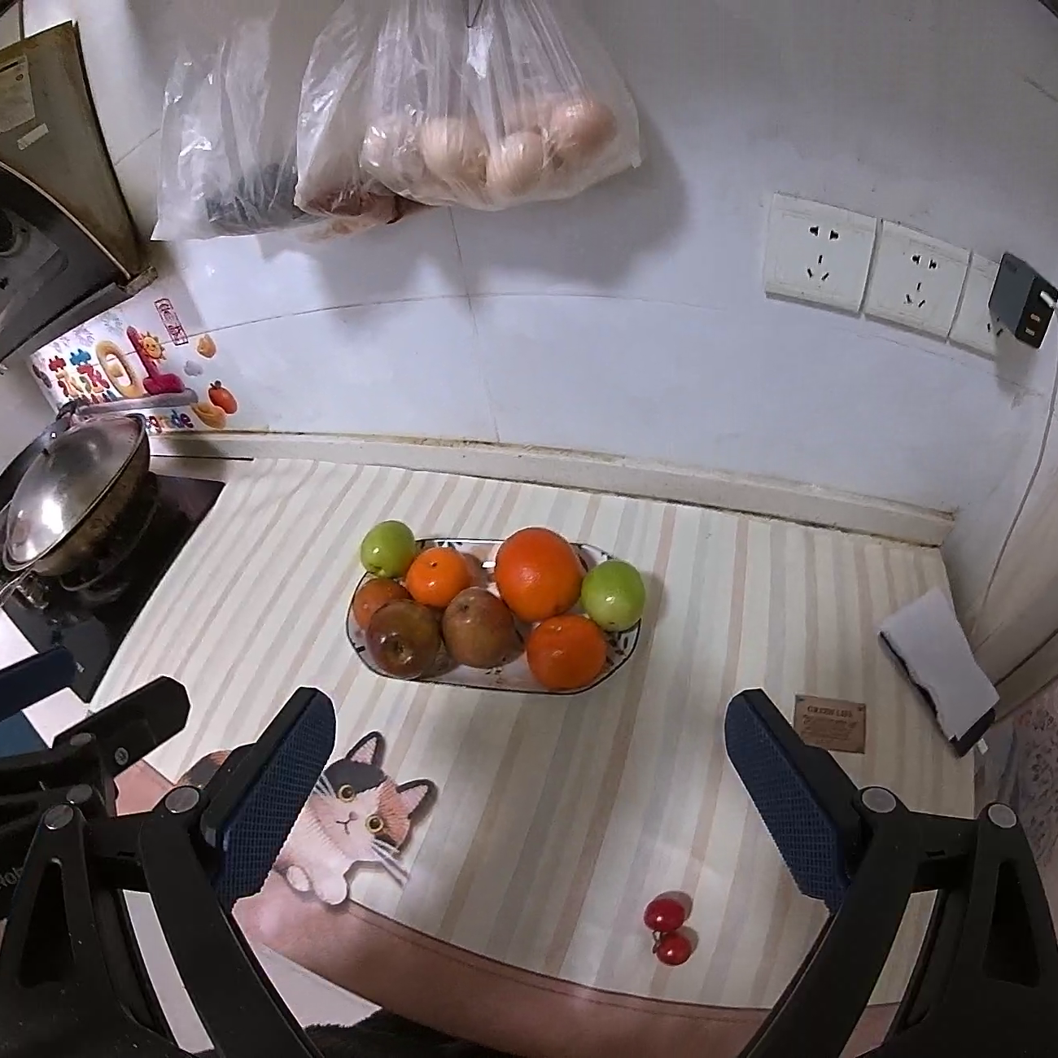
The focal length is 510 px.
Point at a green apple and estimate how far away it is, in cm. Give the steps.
Location: (610, 589)
Opposite edges: (612, 560), (612, 631)
Size in the image = 631 − 560 = 71 px
Physical size ≈ 5.8 cm
Depth = focal length × physical size ÷ size in the image = 510 × 5.8 ÷ 71 = 41.7 cm
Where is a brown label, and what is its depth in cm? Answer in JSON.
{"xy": [832, 725], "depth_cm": 36.2}
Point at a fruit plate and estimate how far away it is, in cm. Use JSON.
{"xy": [515, 677], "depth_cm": 42.6}
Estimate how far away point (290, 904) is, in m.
0.315
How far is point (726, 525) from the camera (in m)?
0.514
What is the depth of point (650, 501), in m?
0.548
